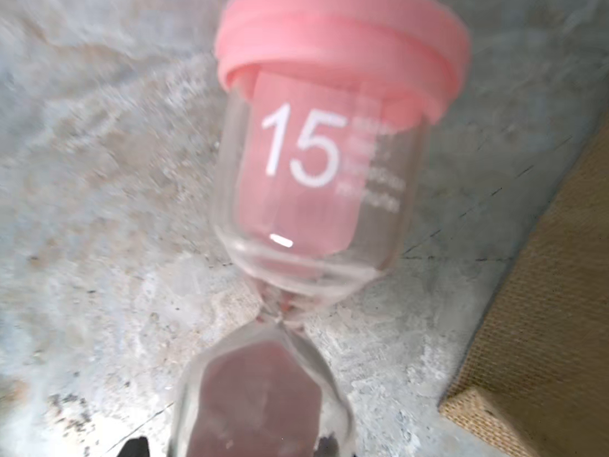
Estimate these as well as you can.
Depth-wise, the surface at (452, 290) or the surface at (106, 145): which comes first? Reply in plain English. The surface at (106, 145), it seems.
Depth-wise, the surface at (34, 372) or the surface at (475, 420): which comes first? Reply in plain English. The surface at (34, 372), it seems.
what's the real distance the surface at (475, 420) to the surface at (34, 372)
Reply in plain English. About 200 mm, straight-line.
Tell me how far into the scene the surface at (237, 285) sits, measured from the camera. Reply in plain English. I'd say 168 mm.
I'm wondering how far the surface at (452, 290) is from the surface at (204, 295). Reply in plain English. It's about 113 mm.
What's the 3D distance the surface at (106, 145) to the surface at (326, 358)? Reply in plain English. Approximately 135 mm.
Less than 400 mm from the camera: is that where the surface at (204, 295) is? Yes.
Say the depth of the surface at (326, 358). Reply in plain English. The surface at (326, 358) sits about 174 mm away.
